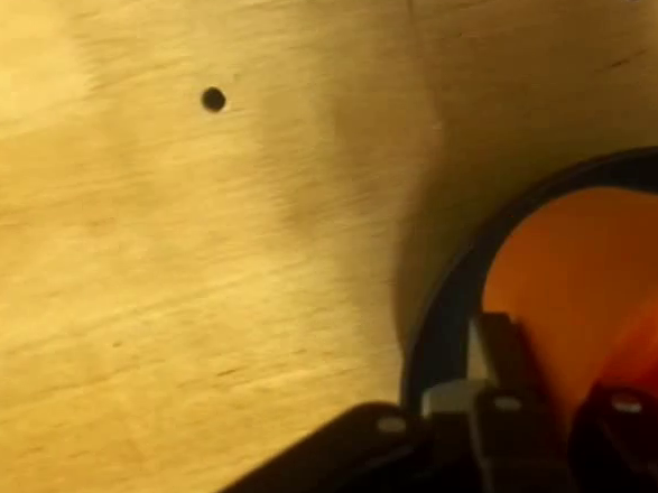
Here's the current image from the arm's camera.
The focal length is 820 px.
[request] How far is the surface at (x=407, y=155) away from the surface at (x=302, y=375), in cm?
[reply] approx 10.2 cm
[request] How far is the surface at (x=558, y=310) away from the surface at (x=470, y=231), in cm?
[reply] approx 16.8 cm
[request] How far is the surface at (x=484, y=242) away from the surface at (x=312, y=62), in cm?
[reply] approx 9.7 cm
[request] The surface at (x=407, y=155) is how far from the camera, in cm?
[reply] The camera is 31.5 cm from the surface at (x=407, y=155).
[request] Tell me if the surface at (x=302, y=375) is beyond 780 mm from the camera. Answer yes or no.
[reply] No.
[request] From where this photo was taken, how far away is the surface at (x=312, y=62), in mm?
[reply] Maybe 309 mm.
